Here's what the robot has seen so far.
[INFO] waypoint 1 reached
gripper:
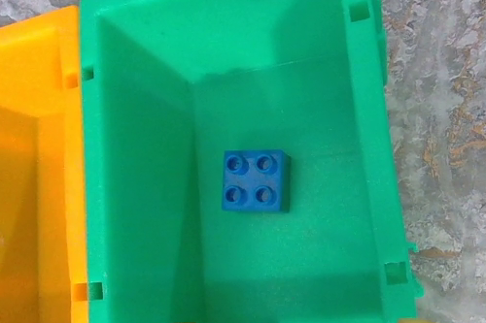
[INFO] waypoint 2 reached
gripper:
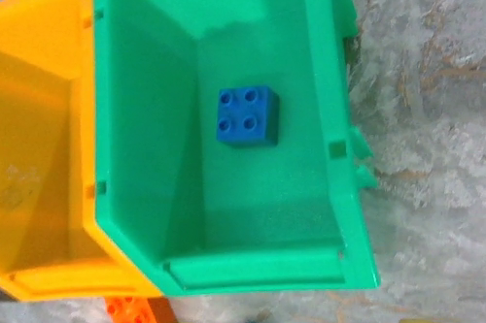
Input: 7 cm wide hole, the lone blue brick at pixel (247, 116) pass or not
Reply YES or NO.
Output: YES
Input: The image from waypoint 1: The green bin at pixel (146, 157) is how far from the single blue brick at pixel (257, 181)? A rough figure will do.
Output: approximately 5 cm
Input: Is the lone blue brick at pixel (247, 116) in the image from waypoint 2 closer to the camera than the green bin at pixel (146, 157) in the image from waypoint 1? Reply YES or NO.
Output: NO
